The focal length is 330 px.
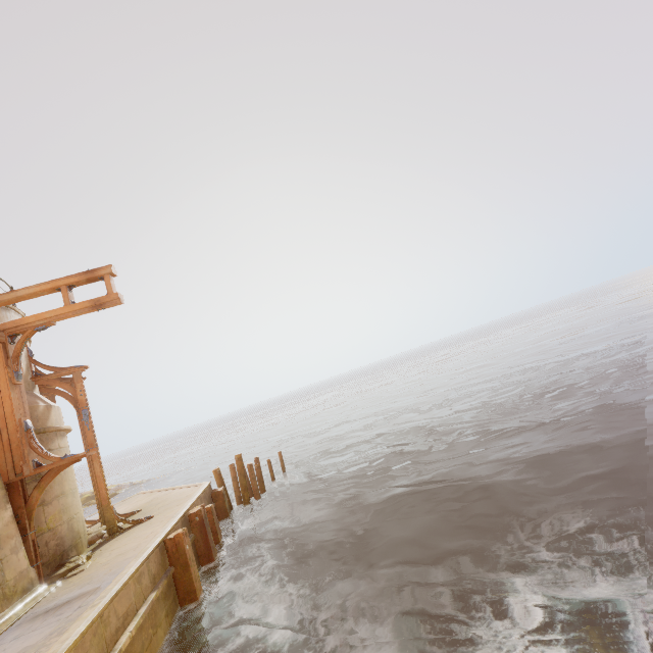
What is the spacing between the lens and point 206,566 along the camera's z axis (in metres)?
8.95

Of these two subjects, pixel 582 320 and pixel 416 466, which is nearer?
pixel 416 466

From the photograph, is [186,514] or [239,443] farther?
[239,443]

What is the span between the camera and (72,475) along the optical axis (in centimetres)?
926

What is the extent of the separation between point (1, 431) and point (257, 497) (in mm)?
8874

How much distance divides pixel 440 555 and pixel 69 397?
1207 centimetres

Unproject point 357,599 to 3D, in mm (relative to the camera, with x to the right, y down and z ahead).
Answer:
(665, 5829, 6973)

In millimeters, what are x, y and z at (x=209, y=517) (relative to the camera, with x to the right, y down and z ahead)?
(-3570, 5846, 9977)

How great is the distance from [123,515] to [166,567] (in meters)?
4.82

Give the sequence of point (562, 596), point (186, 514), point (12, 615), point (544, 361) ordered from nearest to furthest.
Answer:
point (562, 596) < point (12, 615) < point (186, 514) < point (544, 361)

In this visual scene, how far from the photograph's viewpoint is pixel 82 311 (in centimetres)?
792

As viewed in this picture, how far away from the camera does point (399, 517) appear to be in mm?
9789

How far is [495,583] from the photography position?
613 centimetres

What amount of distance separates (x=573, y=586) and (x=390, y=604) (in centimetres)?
328

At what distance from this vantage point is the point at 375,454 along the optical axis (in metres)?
17.2

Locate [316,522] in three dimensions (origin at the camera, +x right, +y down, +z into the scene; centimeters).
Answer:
(-34, 688, 1144)

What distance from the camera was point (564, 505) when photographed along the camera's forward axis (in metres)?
7.68

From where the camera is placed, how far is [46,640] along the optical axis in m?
4.68

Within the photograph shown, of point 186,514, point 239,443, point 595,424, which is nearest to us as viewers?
point 186,514

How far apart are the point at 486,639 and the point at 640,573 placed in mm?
2830

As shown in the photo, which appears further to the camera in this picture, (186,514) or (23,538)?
(186,514)

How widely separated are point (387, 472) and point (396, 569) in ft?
21.5

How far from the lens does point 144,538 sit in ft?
26.1
